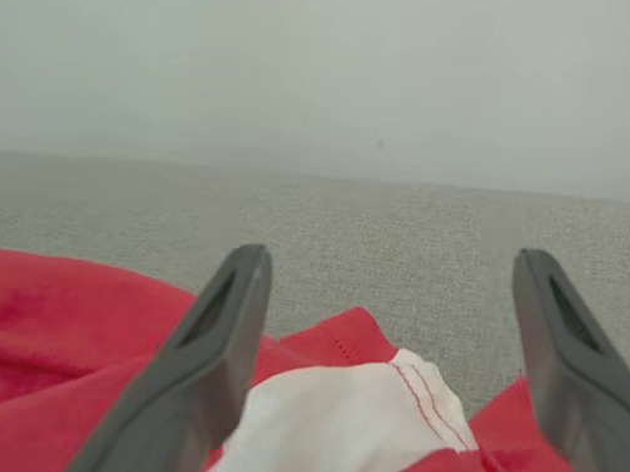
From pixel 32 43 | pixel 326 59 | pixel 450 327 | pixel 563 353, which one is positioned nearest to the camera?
pixel 563 353

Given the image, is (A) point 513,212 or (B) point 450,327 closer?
(B) point 450,327

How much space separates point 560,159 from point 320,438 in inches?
21.10

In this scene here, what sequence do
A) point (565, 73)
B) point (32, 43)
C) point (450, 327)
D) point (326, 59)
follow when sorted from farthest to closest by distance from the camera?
point (32, 43) > point (326, 59) > point (565, 73) > point (450, 327)

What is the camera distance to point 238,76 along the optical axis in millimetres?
662

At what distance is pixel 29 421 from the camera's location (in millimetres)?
169

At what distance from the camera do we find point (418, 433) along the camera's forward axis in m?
0.15

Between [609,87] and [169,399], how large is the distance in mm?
581

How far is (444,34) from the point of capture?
573 millimetres

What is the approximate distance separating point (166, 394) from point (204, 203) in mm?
308

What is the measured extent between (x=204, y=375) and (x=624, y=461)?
0.05 meters

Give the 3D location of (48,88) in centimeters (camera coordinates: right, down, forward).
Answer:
(-30.3, -17.0, 74.3)

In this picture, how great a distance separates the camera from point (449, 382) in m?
0.24

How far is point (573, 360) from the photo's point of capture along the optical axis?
0.08 m

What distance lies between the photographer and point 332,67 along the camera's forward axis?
2.053 ft

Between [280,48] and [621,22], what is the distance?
0.33 m

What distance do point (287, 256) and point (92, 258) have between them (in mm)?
99

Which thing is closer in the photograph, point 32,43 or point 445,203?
point 445,203

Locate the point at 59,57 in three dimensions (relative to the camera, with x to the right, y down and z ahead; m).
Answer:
(-0.280, -0.198, 0.714)

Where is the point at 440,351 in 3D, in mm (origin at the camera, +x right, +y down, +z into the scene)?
(51, 48, 250)

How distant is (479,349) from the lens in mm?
249

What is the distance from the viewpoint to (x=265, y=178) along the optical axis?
1.377 feet

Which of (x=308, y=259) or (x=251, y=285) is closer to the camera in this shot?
(x=251, y=285)
